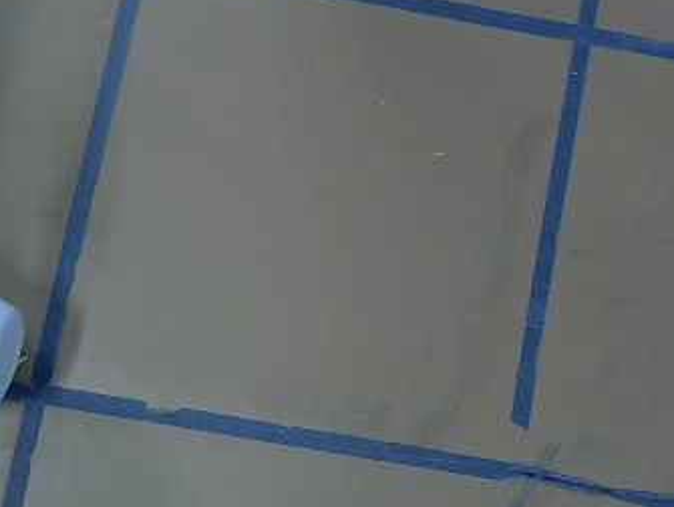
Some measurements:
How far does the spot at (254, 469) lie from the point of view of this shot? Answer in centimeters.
It's about 48.0cm away.
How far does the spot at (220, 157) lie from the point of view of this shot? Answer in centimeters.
It's about 50.0cm away.
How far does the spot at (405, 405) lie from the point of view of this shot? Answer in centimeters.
It's about 48.2cm away.
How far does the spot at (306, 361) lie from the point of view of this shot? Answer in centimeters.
It's about 48.6cm away.
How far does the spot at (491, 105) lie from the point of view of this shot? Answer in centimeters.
It's about 50.0cm away.
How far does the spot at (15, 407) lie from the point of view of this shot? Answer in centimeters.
It's about 48.7cm away.
